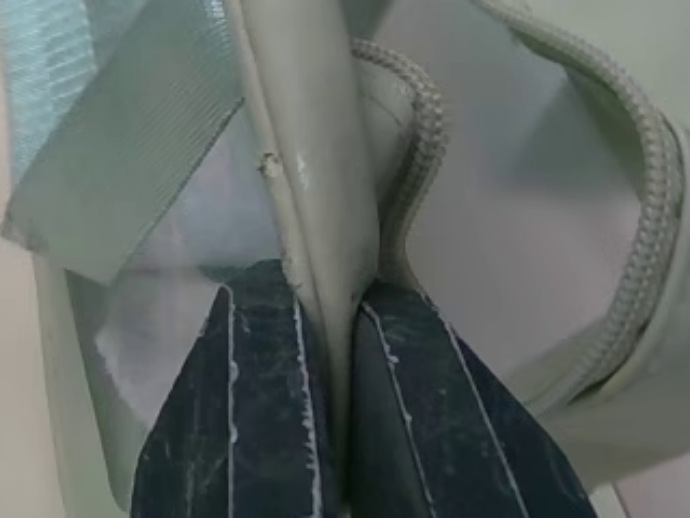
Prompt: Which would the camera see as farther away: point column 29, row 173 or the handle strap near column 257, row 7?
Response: point column 29, row 173

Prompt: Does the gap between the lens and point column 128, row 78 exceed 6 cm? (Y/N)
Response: Y

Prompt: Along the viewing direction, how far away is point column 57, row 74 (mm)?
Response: about 182 mm

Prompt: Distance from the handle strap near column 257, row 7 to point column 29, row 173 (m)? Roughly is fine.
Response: about 0.07 m

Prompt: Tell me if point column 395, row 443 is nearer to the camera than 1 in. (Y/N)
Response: N

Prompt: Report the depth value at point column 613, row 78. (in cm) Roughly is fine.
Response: about 10 cm

